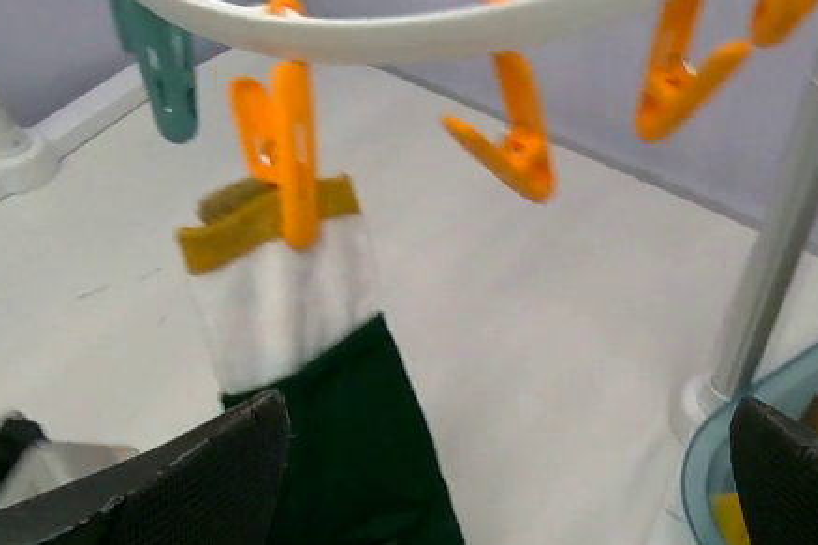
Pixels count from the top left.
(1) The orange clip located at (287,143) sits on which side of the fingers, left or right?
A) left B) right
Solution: A
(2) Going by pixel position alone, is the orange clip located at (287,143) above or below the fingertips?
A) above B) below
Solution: A
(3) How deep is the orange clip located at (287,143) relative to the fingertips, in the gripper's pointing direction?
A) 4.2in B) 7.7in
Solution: A
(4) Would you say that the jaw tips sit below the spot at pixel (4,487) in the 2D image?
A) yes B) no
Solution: B
